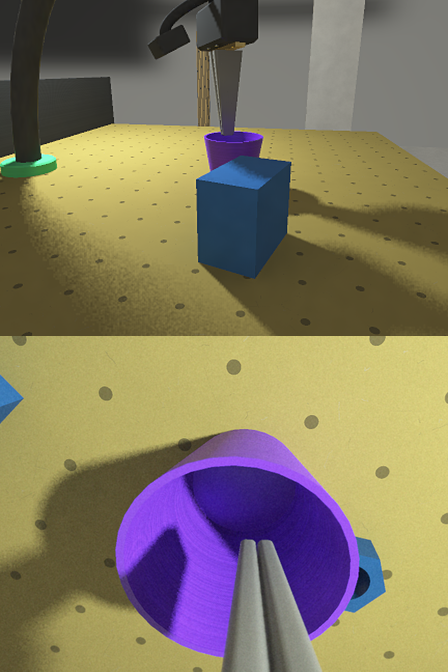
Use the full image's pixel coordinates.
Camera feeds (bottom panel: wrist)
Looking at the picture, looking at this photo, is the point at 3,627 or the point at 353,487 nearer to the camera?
the point at 353,487

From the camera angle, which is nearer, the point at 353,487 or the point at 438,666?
the point at 353,487

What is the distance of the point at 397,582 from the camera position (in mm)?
236

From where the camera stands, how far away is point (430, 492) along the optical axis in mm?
209

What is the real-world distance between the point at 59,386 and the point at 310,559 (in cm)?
15.4

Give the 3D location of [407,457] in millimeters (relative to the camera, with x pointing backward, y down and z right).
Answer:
(-201, -24, 96)

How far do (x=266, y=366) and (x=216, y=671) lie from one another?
8.47 inches

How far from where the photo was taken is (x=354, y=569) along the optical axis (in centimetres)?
13.8

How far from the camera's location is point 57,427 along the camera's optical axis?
0.211m

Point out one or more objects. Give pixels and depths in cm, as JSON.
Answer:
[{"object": "cup", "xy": [207, 530], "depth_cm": 21.6}]

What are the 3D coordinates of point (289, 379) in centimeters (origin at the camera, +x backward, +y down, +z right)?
(-18.9, -6.1, 3.2)

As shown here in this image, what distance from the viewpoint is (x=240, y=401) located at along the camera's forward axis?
196mm

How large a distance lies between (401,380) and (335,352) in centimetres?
3.5

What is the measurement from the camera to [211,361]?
0.189 metres

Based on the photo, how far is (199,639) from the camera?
0.164 meters

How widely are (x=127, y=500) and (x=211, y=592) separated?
80mm

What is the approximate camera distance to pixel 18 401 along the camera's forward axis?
20.4 cm
